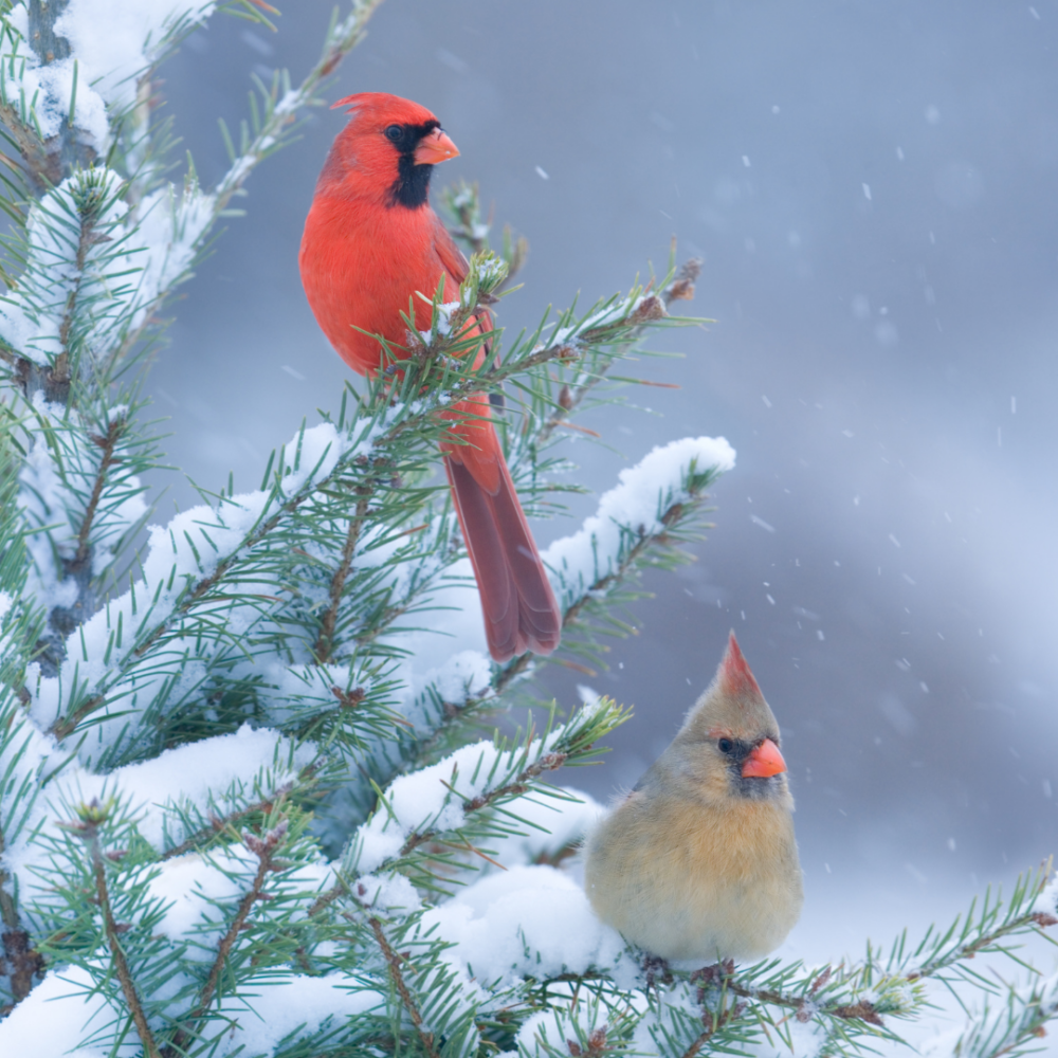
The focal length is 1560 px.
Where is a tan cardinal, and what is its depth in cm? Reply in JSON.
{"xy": [706, 836], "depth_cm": 57.1}
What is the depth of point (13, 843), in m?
0.417
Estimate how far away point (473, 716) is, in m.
0.559
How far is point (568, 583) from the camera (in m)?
0.593
